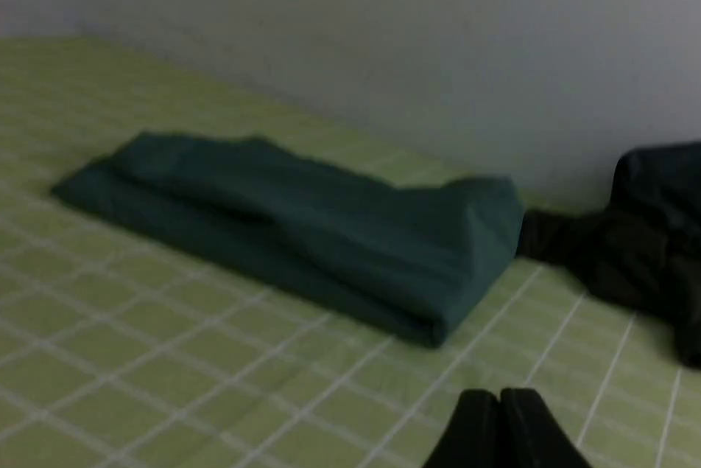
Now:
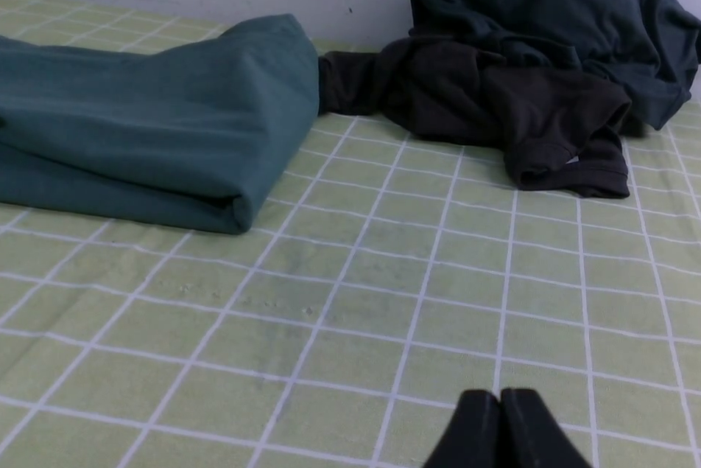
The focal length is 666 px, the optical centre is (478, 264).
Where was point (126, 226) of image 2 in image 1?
[344, 319]
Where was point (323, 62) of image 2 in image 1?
[526, 218]
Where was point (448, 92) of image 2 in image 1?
[632, 263]
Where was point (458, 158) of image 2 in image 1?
[629, 323]
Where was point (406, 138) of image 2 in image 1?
[584, 293]
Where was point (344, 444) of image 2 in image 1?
out of view
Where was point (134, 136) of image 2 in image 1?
[371, 249]
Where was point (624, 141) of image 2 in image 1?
out of view
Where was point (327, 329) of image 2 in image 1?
hidden
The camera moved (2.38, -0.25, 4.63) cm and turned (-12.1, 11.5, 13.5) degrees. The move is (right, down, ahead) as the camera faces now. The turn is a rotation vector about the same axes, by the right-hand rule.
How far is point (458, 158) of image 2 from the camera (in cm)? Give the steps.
Match in image 1: (629, 323)
Lens distortion: small
With the camera's turn undone = (629, 323) rotated by (12.1, -11.5, -13.5) degrees = (487, 162)
Shift in x = 487 - 458 = 29 px
Pixels from centre = 487 - 478 = 9 px
Depth = (focal length * move right - pixels from centre * move ahead) / shift = (666 * 2.38 - 9 * 4.63) / 29 = (1585.08 - 41.67) / 29 = 1543.41 / 29 = 53.2 cm
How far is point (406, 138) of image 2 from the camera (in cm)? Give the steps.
Match in image 1: (584, 293)
Lens distortion: small
With the camera's turn undone = (584, 293) rotated by (12.1, -11.5, -13.5) degrees = (438, 143)
Shift in x = 438 - 406 = 32 px
Pixels from centre = 438 - 478 = -40 px
Depth = (focal length * move right - pixels from centre * move ahead) / shift = (666 * 2.38 - (-40) * 4.63) / 32 = (1585.08 - (-185.2)) / 32 = 1770.28 / 32 = 55.3 cm
